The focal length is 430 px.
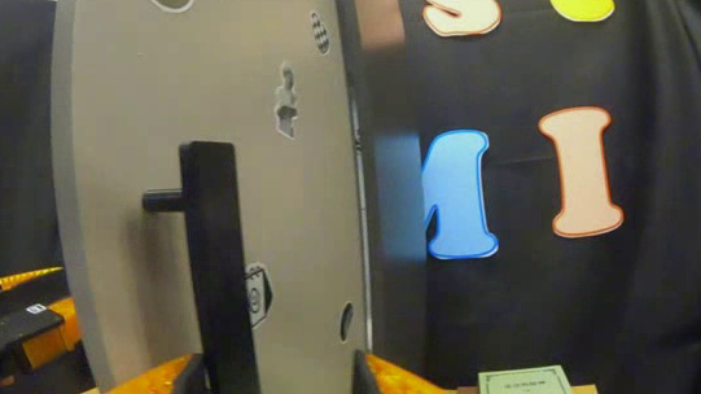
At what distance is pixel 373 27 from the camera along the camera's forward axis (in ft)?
1.521

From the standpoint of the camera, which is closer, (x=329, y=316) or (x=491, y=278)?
(x=329, y=316)

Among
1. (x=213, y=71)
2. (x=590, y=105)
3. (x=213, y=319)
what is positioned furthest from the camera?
(x=590, y=105)

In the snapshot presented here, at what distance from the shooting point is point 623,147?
75.3 cm

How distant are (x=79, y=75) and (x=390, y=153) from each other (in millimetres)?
406

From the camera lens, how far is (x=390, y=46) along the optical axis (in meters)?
0.550

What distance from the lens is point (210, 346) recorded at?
0.121 m

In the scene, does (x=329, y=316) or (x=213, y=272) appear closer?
(x=213, y=272)

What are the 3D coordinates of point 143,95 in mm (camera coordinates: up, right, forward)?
(42, -73, 131)

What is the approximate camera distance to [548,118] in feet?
2.627

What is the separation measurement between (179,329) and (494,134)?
80.8 centimetres

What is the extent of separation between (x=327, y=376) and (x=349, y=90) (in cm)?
31.1

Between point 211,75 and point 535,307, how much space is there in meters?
0.860

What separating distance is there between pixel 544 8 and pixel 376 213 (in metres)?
0.761

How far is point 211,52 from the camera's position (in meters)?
0.176

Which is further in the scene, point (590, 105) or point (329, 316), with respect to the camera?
point (590, 105)

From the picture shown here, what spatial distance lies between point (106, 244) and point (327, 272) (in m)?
0.227

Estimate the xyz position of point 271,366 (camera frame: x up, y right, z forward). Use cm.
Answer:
(-11.4, -4.3, 22.3)

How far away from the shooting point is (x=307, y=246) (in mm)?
290

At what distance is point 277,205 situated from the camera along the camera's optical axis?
24.2cm

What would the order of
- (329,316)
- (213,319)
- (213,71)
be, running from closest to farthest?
(213,319) < (213,71) < (329,316)

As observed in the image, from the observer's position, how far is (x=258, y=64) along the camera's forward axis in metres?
0.226

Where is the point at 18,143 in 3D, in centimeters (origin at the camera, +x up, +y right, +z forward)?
(8.5, -46.1, 44.1)
